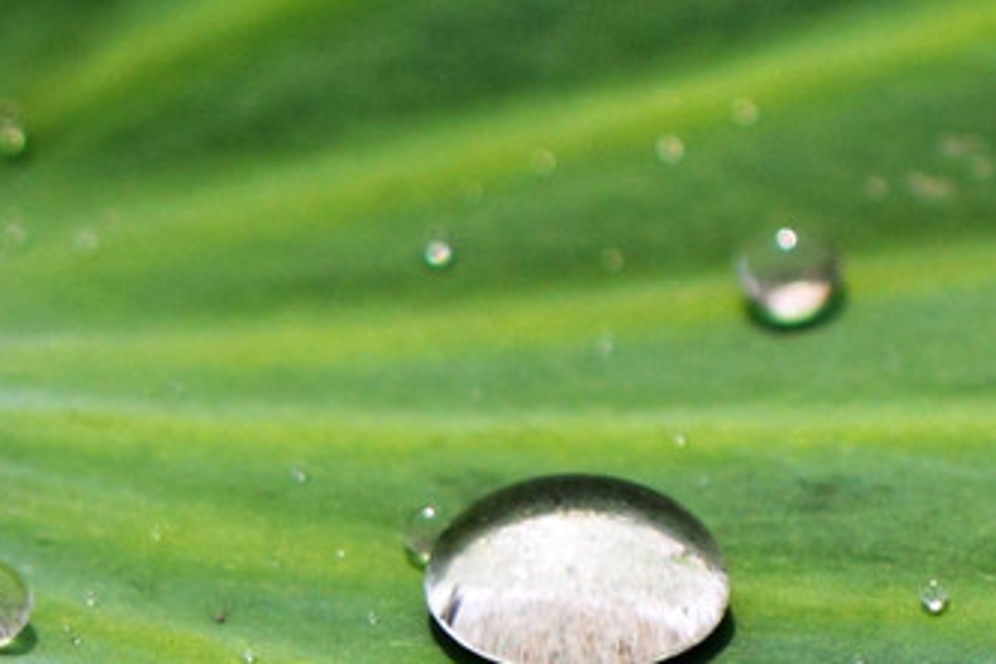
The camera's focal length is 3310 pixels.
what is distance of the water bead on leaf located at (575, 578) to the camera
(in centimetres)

Roughly 11.0cm from the viewpoint.

